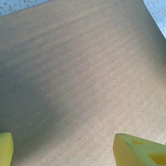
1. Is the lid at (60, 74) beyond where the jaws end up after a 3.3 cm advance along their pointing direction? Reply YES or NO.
YES.
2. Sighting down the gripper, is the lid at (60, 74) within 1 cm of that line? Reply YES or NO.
NO.
